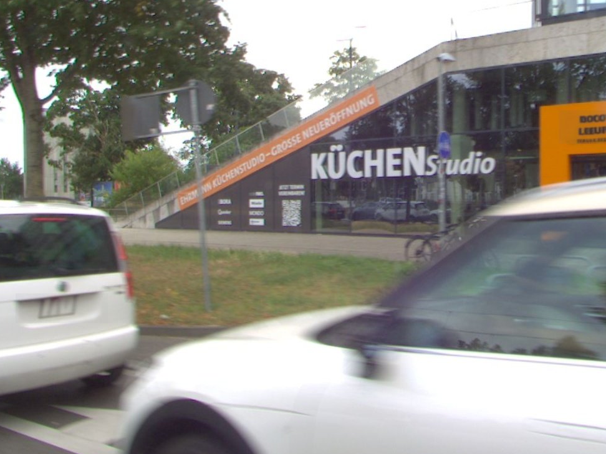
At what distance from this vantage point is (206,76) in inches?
404

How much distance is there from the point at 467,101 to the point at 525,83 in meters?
2.99

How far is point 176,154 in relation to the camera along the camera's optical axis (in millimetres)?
63384

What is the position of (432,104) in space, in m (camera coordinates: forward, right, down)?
(33.48, 7.34, -6.63)

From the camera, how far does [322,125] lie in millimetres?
23321

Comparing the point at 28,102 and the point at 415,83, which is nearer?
the point at 28,102

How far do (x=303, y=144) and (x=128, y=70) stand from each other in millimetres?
12674

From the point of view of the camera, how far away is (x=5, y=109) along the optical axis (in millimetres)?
18209

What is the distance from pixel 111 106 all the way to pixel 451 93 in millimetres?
54525

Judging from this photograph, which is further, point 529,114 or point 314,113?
point 529,114

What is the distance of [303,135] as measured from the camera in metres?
24.0

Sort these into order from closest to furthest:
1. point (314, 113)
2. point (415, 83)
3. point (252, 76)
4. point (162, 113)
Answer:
point (162, 113)
point (252, 76)
point (415, 83)
point (314, 113)

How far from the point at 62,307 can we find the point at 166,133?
4051 millimetres

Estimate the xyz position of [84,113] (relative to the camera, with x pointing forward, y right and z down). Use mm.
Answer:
(72910, -24454, -12515)

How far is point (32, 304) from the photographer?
472cm

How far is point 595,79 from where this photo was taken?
29610mm

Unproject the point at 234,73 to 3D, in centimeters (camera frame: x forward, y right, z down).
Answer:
(1094, -116, -260)

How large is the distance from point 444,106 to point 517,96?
21.0 ft

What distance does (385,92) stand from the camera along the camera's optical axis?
21.3 meters

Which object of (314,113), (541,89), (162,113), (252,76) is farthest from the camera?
(541,89)

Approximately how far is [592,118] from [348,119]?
29.2ft

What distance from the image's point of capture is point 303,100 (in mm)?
72667

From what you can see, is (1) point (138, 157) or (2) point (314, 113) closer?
(2) point (314, 113)
